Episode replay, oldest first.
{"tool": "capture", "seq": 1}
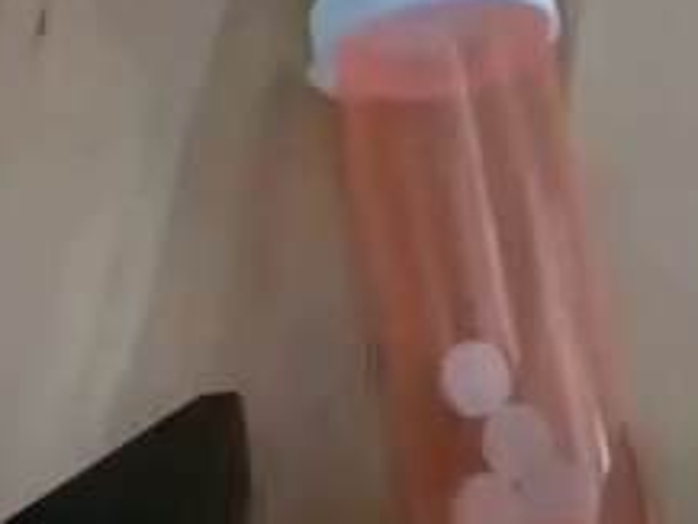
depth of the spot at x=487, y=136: 4.6 inches.
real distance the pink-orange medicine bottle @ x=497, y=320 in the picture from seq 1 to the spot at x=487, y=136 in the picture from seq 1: 0.8 inches.
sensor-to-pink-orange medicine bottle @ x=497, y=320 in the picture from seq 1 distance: 4.5 inches.
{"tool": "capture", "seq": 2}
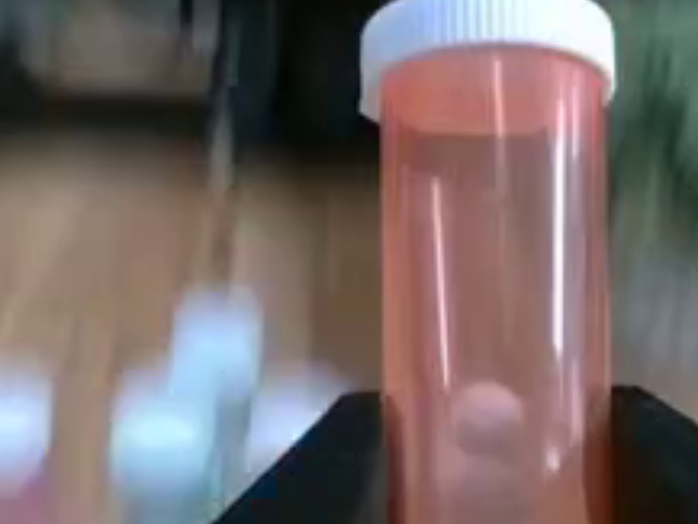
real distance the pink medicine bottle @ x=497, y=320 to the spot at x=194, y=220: 15.4 inches.
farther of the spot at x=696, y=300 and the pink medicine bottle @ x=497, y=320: The spot at x=696, y=300.
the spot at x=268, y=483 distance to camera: 3.3 inches.
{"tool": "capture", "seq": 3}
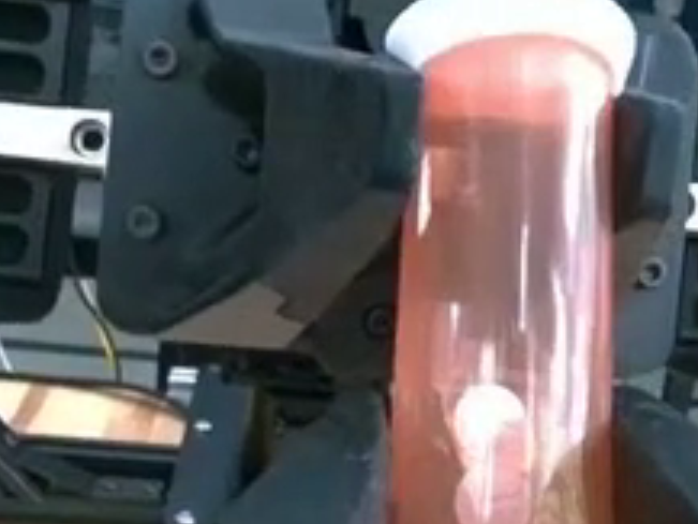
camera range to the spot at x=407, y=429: 3.9 inches.
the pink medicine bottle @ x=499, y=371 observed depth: 3.9 inches.
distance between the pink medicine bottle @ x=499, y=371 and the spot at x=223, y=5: 3.2 inches.
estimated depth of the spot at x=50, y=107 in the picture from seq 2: 20.7 inches.
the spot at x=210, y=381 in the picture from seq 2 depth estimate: 11.7 inches.
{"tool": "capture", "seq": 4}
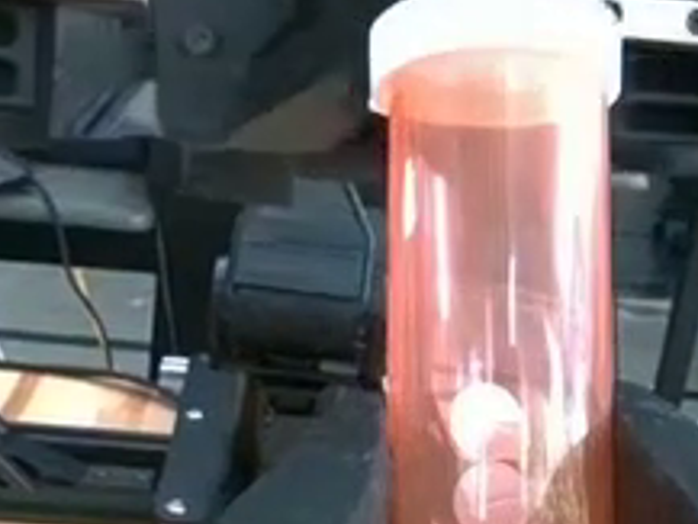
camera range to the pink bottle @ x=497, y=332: 3.7 inches.
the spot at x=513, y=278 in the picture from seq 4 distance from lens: 3.8 inches.
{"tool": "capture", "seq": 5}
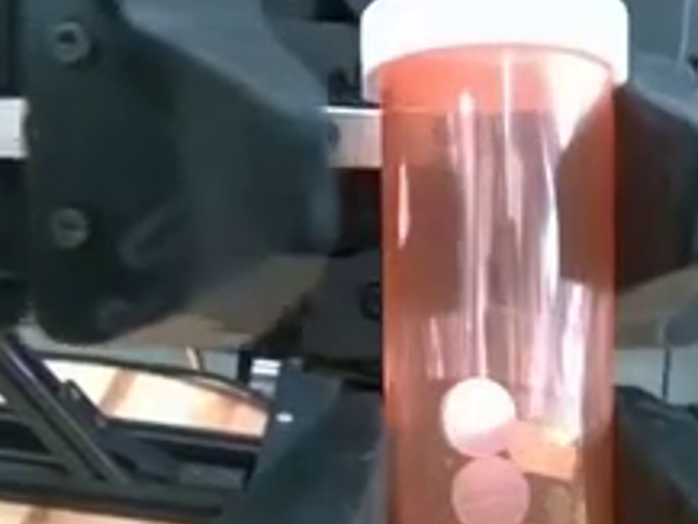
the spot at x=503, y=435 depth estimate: 3.8 inches.
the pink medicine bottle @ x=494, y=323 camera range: 3.8 inches.
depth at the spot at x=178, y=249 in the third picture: 6.5 inches.
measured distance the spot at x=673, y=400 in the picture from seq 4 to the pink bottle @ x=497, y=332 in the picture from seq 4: 103.6 inches.
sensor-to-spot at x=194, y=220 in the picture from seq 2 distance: 18.9 inches.
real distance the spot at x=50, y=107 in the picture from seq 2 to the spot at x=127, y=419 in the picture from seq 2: 11.6 inches.
